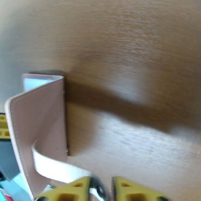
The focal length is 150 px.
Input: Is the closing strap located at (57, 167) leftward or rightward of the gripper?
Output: Left
